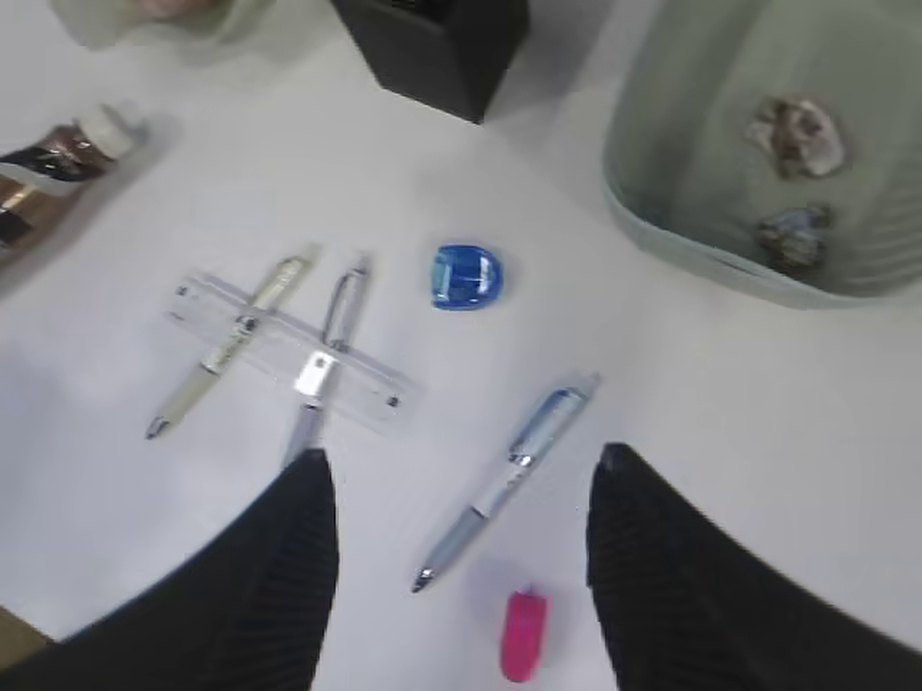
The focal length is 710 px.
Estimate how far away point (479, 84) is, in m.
0.40
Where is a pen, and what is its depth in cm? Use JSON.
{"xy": [565, 403], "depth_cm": 38.5}
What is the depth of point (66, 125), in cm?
44.1
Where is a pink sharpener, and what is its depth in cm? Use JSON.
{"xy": [526, 612], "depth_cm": 35.2}
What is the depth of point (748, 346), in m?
0.38
